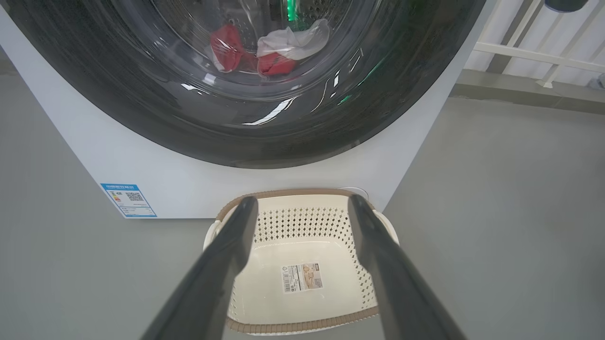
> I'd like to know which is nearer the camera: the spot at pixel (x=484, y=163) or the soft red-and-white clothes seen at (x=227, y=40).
the soft red-and-white clothes seen at (x=227, y=40)
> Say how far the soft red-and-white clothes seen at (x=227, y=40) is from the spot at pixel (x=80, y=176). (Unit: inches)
22.8 in
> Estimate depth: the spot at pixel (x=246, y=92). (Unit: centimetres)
33.3 cm
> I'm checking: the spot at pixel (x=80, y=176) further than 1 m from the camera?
nope
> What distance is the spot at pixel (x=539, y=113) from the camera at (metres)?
1.102 m
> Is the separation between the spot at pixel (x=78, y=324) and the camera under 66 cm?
yep
